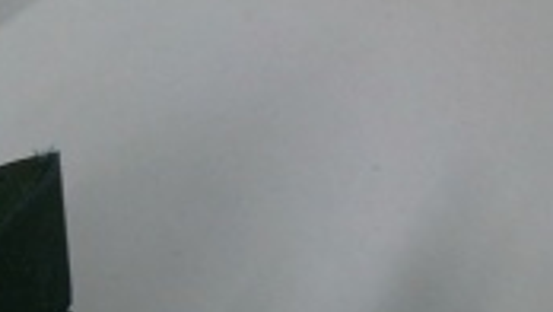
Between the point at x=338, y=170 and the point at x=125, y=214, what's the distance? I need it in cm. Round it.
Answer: 5 cm
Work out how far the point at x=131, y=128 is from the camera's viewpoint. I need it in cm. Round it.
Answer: 16 cm
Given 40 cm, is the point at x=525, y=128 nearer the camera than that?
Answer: Yes
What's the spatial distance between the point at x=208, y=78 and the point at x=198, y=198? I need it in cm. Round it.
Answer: 4 cm
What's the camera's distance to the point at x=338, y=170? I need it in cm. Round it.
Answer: 16 cm
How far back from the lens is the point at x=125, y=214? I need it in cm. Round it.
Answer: 15 cm
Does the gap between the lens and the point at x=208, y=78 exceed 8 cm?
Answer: Yes
